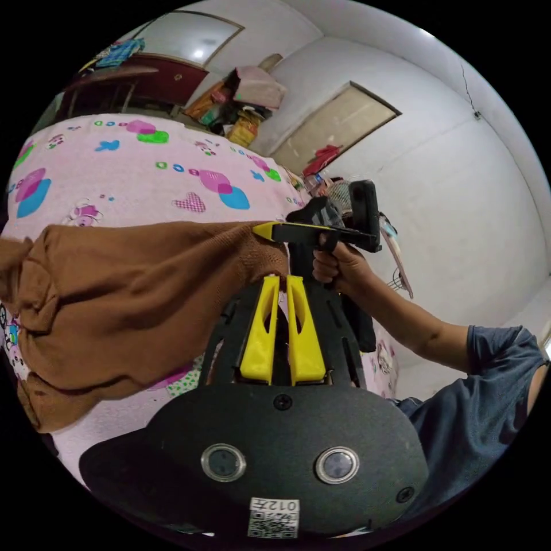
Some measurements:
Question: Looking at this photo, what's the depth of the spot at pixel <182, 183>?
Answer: From the viewpoint of this photo, the spot at pixel <182, 183> is 42.0 centimeters away.

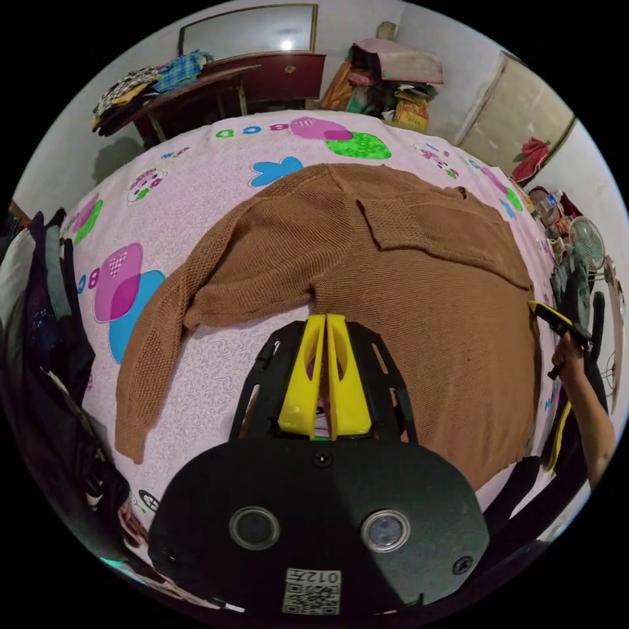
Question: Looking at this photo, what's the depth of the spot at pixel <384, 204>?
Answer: From the viewpoint of this photo, the spot at pixel <384, 204> is 23.0 centimeters away.

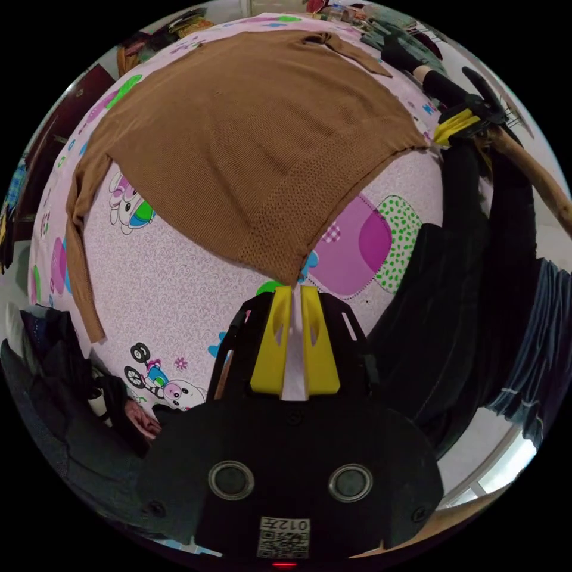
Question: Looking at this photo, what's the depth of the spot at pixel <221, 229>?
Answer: From the viewpoint of this photo, the spot at pixel <221, 229> is 19.0 centimeters away.

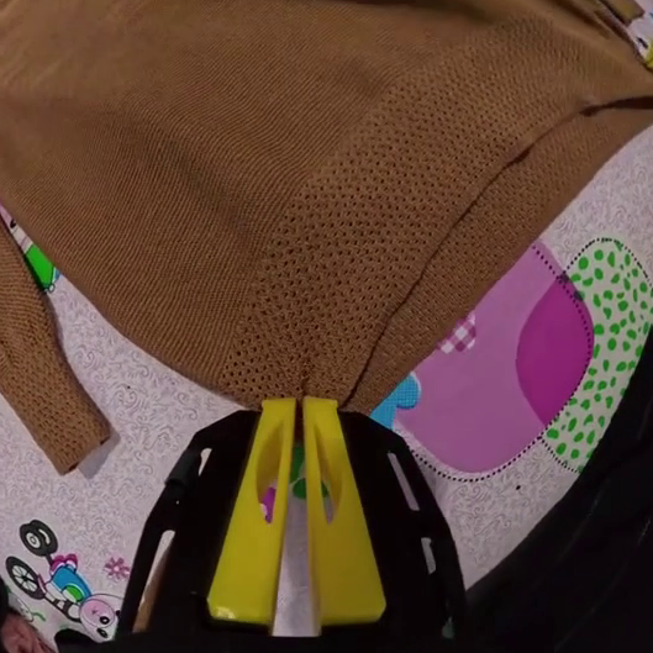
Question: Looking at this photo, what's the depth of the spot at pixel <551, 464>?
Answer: From the viewpoint of this photo, the spot at pixel <551, 464> is 19.5 centimeters away.

